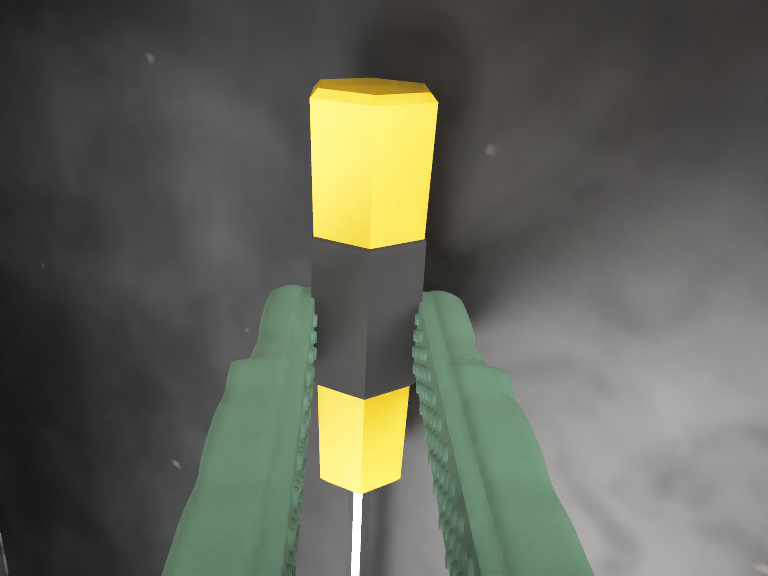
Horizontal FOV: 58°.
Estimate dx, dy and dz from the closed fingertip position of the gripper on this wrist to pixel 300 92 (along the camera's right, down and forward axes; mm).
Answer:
(-16, -57, 6)

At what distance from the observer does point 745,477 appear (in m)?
0.153

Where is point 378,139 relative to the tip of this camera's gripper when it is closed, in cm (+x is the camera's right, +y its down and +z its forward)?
(0.4, -3.7, -3.2)

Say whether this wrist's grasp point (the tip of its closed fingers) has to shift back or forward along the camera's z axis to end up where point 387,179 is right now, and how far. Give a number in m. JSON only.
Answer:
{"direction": "back", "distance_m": 0.027}

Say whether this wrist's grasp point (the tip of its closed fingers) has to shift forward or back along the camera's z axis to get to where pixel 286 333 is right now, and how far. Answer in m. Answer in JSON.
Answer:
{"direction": "back", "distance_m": 0.029}

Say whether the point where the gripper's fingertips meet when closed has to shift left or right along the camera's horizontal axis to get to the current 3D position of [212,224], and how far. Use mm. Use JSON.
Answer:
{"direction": "left", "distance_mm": 45}

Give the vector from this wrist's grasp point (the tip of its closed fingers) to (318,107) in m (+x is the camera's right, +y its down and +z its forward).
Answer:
(-0.009, -0.044, -0.029)

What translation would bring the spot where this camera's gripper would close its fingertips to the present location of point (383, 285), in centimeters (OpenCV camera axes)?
(0.5, -0.8, -1.7)

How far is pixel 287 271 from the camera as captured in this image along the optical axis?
195 millimetres

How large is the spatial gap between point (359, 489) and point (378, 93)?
9.7 cm

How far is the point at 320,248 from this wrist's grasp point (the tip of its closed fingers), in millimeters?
25

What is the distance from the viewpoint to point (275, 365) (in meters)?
0.126

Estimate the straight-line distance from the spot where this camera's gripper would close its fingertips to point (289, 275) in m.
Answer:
0.037

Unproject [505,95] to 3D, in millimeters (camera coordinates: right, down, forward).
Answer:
(26, -42, 151)

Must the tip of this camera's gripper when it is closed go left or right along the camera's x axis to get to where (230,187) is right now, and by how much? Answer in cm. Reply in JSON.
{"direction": "left", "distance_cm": 3.9}

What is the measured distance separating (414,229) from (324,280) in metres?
0.023

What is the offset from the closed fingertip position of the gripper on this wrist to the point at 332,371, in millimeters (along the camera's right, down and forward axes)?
(-7, 12, -6)

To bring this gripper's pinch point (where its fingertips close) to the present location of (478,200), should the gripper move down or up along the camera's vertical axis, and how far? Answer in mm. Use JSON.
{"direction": "up", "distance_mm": 28}

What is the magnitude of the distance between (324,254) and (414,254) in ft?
0.065

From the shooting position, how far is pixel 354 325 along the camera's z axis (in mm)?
154
